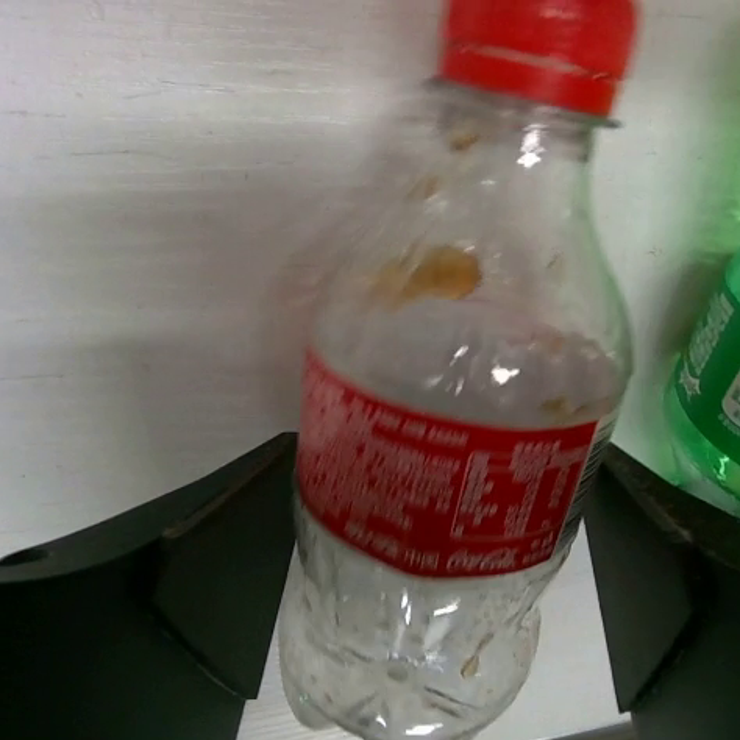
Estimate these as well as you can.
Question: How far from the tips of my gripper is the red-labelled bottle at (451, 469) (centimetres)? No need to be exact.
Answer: Approximately 4 centimetres.

